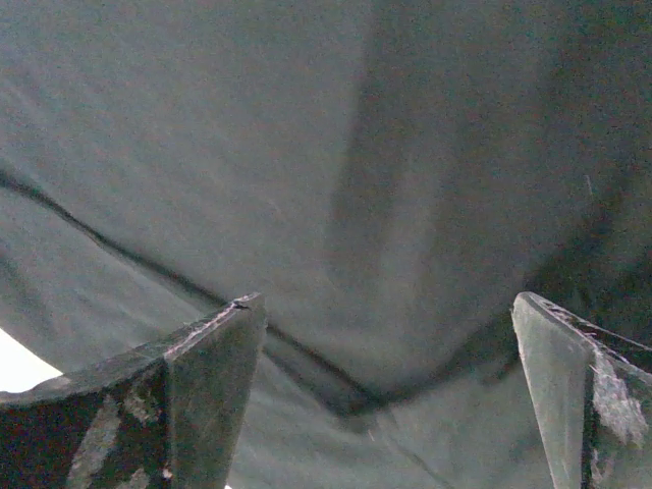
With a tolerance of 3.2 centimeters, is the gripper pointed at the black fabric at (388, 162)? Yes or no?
Yes
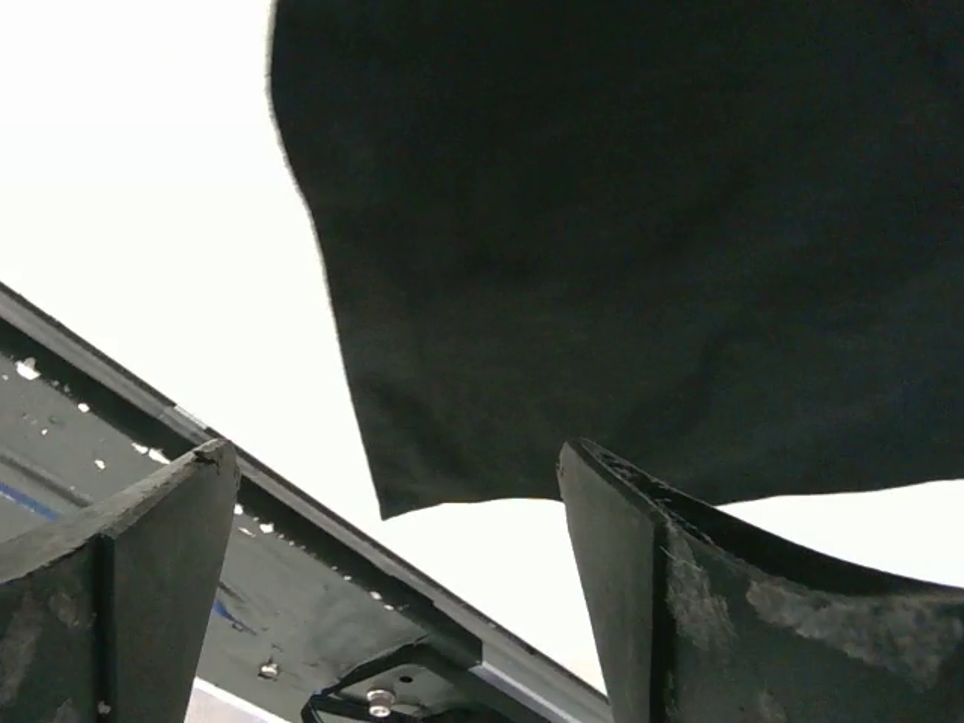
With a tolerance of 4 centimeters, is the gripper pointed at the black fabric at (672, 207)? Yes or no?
No
